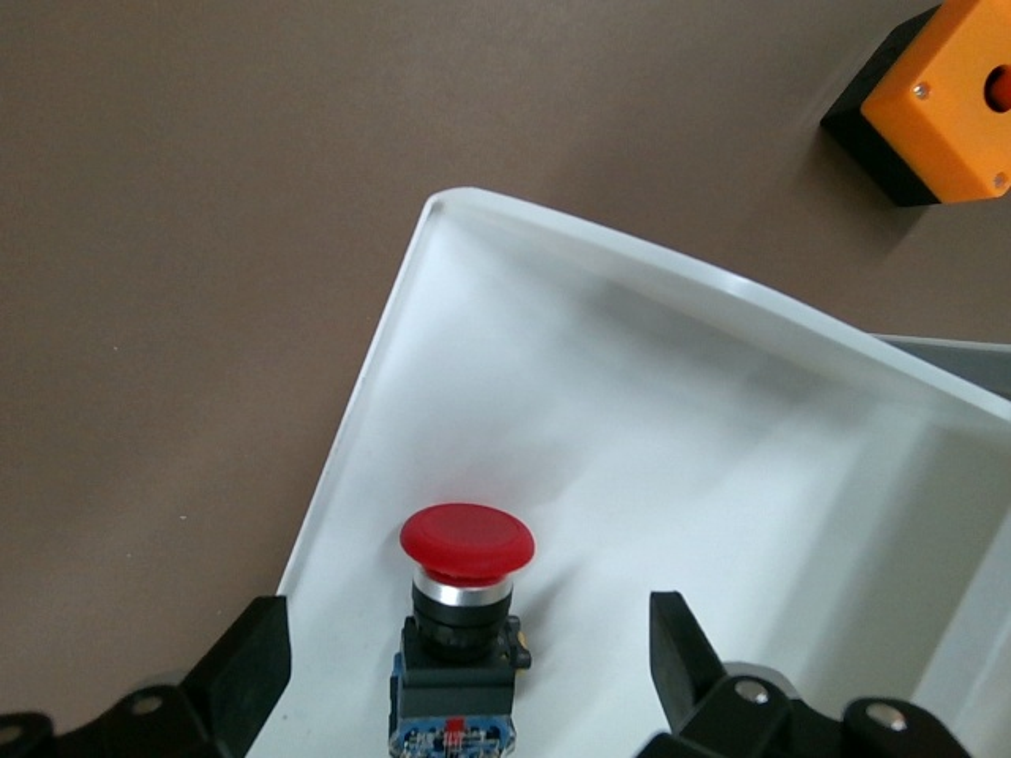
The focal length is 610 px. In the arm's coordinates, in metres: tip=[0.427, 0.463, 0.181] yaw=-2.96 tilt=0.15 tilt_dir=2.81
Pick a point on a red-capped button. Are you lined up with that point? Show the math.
Red-capped button: at (468, 544)
Going straight down, the gripper lands at: (469, 603)
Error right in the image ~ 0.001 m
Error up in the image ~ 0.014 m
Image right, in the arm's axes = (cos(yaw), sin(yaw)) = (cos(-2.96), sin(-2.96)) = (-0.984, -0.181)
Image up, in the arm's axes = (-sin(yaw), cos(yaw)) = (0.181, -0.984)
Move = error right * image right + error up * image up = 0.001 * (-0.984, -0.181) + 0.014 * (0.181, -0.984) = (0.002, -0.014) m
Target = tip + move = (0.427, 0.463) + (0.002, -0.014) = (0.429, 0.449) m
Distance to move = sqrt(0.002**2 + (-0.014)**2) = 0.014 m
Lined up (within 0.02 m)? 0.014 < 0.02, so yes
